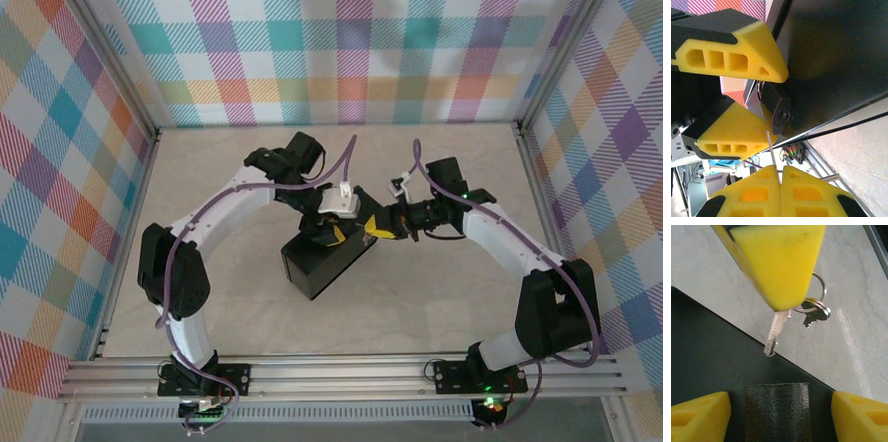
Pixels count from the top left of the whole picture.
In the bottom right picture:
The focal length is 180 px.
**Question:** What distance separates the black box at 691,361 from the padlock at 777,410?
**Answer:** Approx. 58 mm.

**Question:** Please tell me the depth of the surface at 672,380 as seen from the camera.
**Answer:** Approx. 99 mm.

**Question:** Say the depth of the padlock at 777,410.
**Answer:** Approx. 87 mm.

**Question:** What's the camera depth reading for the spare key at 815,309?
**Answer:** Approx. 92 mm.

